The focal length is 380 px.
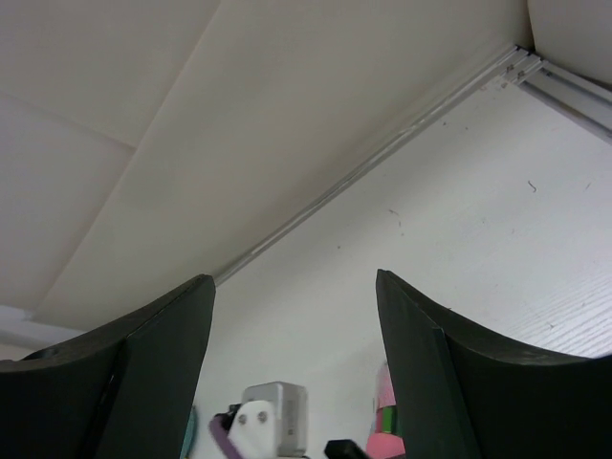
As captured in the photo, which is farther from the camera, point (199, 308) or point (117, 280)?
point (117, 280)

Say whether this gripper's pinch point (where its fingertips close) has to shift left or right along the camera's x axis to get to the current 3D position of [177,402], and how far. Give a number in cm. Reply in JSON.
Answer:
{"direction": "left", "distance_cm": 3.2}

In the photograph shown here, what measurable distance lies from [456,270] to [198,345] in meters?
0.424

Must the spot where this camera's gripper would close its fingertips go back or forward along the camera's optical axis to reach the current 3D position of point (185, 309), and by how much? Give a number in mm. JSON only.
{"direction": "back", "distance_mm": 35}

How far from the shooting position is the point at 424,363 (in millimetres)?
89

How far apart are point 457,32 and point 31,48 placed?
59.8 centimetres

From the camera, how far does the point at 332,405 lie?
19.64 inches

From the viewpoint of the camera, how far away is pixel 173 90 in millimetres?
536

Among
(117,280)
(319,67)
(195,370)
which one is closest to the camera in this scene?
(195,370)

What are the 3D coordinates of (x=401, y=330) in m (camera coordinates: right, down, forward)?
(0.027, 0.029, 0.110)

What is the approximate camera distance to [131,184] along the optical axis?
634 millimetres

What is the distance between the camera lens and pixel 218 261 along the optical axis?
841 mm

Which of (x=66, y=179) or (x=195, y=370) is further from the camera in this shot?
(x=66, y=179)

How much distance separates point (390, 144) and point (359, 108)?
96 mm

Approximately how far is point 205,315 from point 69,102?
52.3cm

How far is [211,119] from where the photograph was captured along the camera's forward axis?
581 mm

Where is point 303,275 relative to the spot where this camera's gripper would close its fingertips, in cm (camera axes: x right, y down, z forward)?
(-0.2, 5.7, 51.2)

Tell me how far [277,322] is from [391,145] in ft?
1.231

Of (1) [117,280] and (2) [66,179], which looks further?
(1) [117,280]

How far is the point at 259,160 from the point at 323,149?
117 millimetres

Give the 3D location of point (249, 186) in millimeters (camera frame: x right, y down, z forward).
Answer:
(-109, -84, 702)

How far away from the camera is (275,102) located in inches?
23.30

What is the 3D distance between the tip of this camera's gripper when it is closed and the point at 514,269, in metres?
0.382

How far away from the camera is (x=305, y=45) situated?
54.0 cm

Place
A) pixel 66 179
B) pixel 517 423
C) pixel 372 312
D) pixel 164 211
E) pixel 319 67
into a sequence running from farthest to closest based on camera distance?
1. pixel 164 211
2. pixel 66 179
3. pixel 319 67
4. pixel 372 312
5. pixel 517 423

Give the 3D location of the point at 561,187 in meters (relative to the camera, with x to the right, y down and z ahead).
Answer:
(0.306, -0.054, 0.451)

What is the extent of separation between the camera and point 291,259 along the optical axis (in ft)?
2.320
